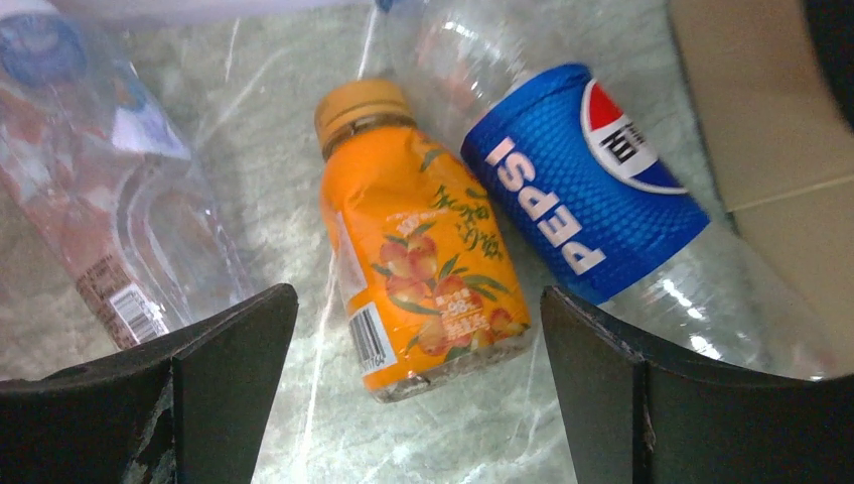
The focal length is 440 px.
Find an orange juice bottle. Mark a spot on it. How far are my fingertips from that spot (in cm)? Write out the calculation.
Where the fingertips would meet: pixel (418, 295), depth ≈ 14.9 cm
Orange juice bottle: pixel (437, 312), depth ≈ 13.2 cm
Ahead = object depth - fingertip depth = 13.2 - 14.9 = -1.7 cm
Right of the fingertips ≈ 0.7 cm
Down from the fingertips ≈ 0.3 cm
Straight-line distance = sqrt(ahead^2 + right^2 + down^2) = sqrt((-1.7)^2 + 0.7^2 + 0.3^2) = 1.9 cm
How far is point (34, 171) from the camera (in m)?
0.17
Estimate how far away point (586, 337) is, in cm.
10.4
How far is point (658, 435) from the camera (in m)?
0.07
